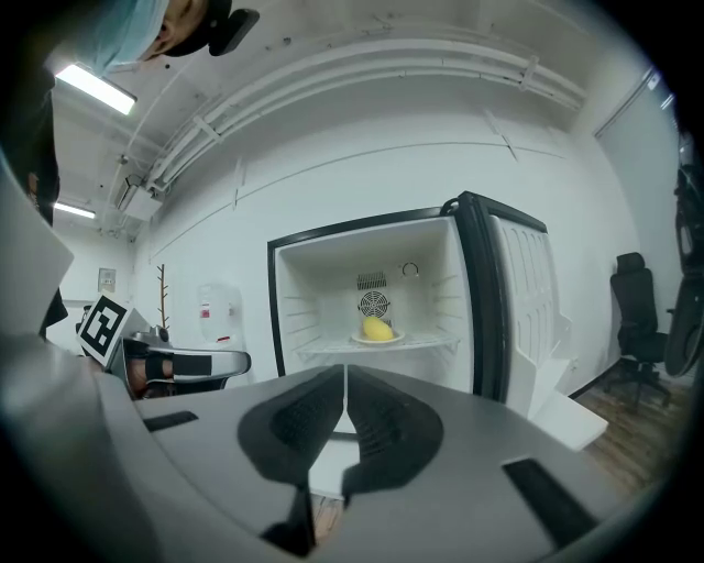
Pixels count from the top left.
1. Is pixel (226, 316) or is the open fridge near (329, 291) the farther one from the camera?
Pixel (226, 316).
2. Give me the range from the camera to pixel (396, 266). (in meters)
About 0.494 meters.
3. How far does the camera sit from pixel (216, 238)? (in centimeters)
About 134.8 centimeters.
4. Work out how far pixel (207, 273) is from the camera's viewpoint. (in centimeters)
About 132.9 centimeters.
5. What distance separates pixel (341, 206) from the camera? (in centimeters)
About 106.1 centimeters.
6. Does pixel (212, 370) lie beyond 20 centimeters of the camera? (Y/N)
N.
